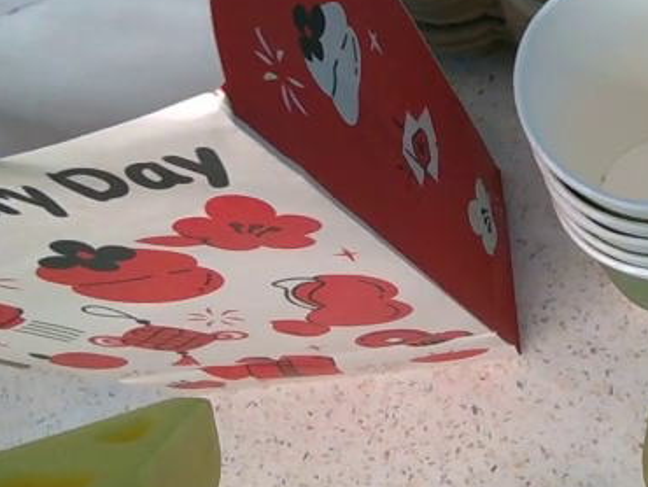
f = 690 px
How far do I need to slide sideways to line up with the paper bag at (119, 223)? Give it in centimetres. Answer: 8.0 cm to the left
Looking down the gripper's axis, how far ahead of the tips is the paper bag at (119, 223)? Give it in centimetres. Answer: Approx. 8.5 cm
